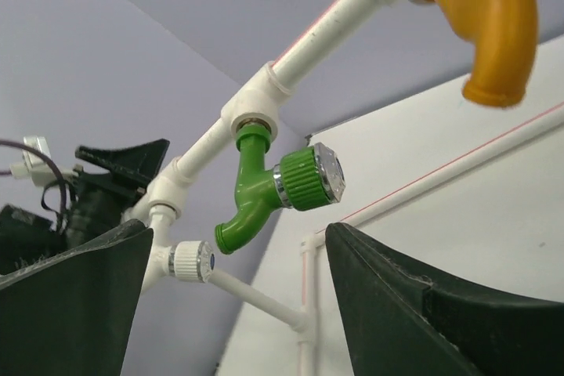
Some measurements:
In the camera image, is it false that the spout seen at (495,23) isn't on the green tap seen at (301,186)'s left?
Answer:
no
To help someone find the spout seen at (495,23), should I tell them to look left of the white pipe seen at (229,283) in the image?
Answer:
no
Does reaching the spout seen at (495,23) with the camera take a longer move than reaching the green tap seen at (301,186)?
Answer:
no
